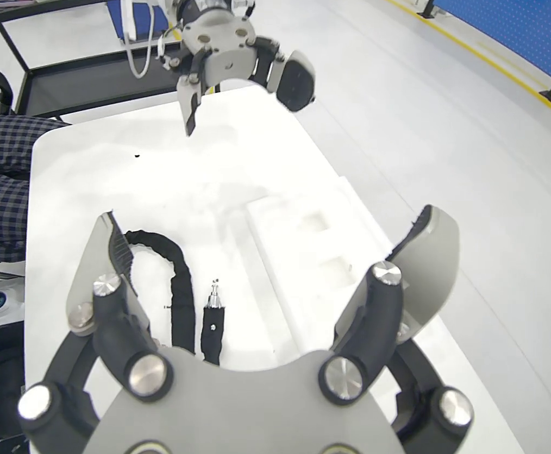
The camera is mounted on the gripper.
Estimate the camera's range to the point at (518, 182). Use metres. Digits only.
1.432
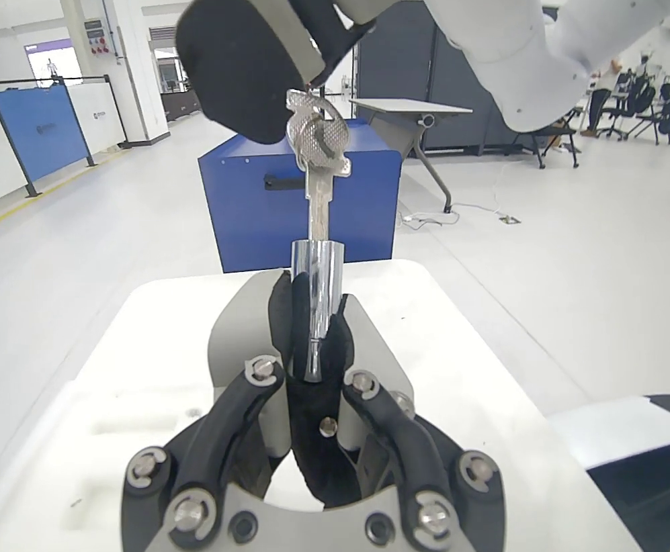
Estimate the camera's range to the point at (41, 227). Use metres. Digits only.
2.510
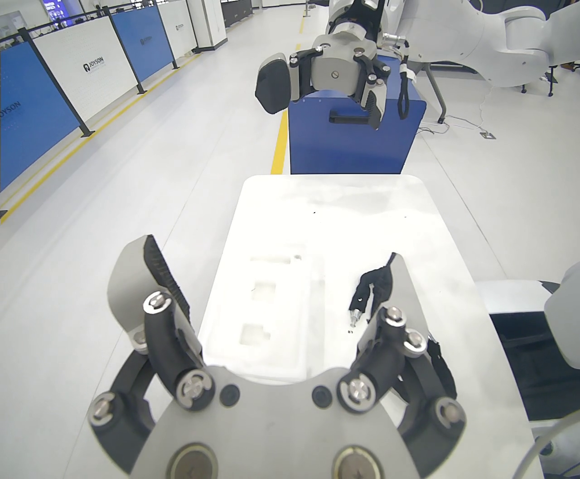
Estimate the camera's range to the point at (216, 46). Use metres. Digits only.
4.911
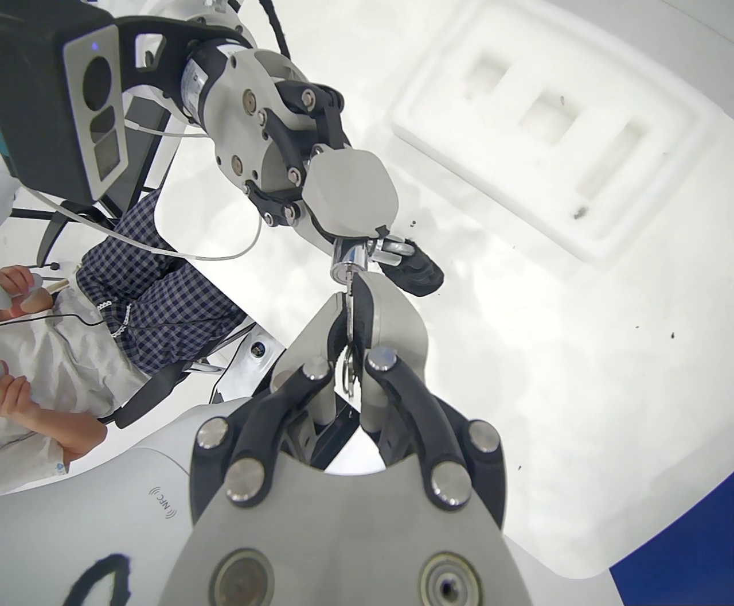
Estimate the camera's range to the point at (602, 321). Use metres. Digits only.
0.327
